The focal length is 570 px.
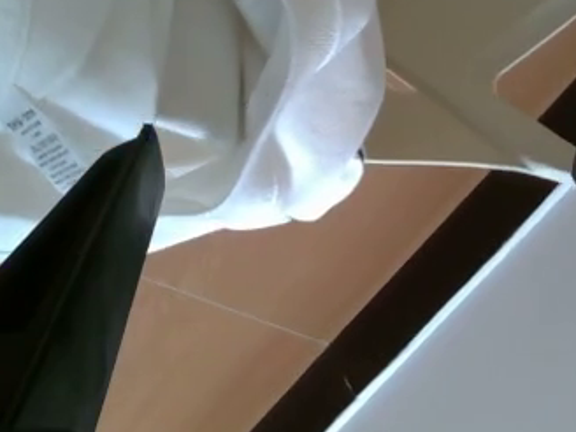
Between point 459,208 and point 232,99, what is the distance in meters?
0.648

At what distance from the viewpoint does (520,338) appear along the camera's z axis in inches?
26.46

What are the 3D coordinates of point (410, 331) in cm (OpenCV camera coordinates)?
(17.1, 15.8, 78.2)

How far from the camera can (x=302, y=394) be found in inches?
33.85

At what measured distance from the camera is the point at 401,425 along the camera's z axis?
75.0 centimetres

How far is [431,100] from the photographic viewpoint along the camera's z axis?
270mm

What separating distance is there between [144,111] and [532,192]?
648 mm

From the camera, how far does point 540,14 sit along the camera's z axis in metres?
0.278

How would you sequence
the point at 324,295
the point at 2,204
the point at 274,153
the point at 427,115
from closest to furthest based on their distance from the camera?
the point at 274,153, the point at 2,204, the point at 427,115, the point at 324,295

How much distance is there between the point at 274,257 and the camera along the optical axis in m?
0.702

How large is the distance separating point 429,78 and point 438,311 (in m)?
0.536

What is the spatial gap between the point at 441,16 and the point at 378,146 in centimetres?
9.7

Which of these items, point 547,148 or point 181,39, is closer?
point 181,39

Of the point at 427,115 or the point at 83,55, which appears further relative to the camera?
the point at 427,115

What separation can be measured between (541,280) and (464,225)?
0.131 metres

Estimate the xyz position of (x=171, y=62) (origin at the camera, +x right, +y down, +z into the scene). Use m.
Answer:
(-0.037, -0.049, 0.183)

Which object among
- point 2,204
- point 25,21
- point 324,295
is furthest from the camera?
point 324,295

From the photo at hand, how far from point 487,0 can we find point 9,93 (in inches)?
9.08

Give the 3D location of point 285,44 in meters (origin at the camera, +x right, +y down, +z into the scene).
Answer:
(0.000, -0.053, 0.174)

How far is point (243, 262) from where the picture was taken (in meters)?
0.688

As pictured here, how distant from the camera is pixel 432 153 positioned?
0.818 ft

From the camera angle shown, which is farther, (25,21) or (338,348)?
(338,348)

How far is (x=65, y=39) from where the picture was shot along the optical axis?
165 mm
